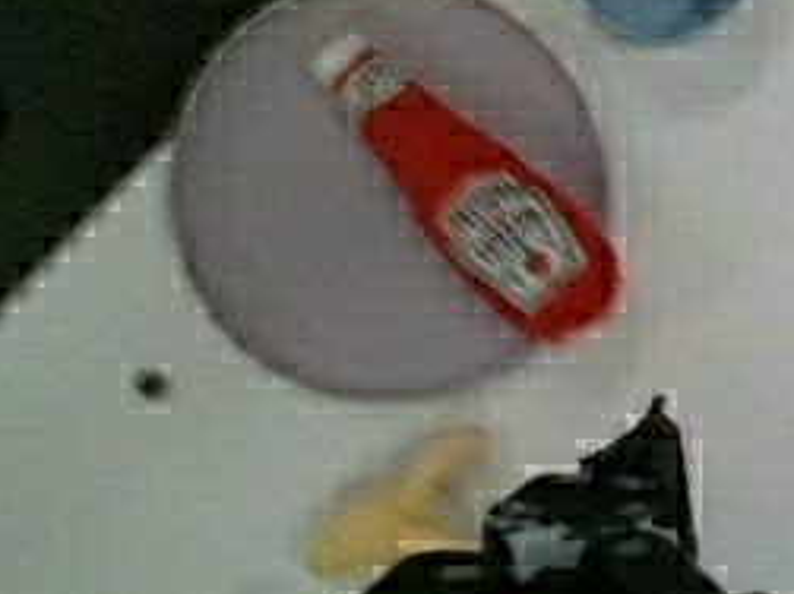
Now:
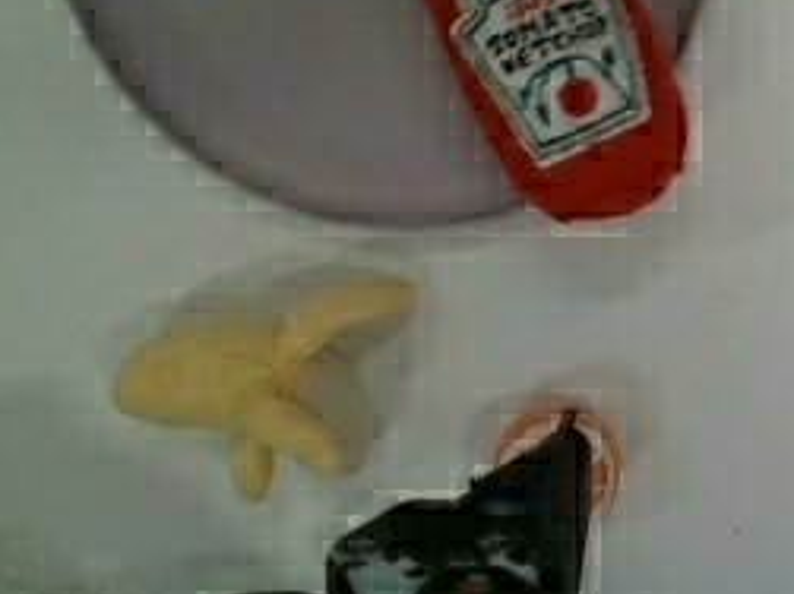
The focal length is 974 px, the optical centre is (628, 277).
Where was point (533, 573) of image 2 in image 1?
on the gripper
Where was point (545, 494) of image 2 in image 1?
on the gripper
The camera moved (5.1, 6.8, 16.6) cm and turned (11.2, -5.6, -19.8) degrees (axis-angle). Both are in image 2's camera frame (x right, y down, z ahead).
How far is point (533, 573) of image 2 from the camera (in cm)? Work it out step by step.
In image 1: it moves with the camera, so can't triangulate
Depth ≈ 10.7 cm
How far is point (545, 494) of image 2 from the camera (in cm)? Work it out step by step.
In image 1: it moves with the camera, so can't triangulate
Depth ≈ 12.5 cm
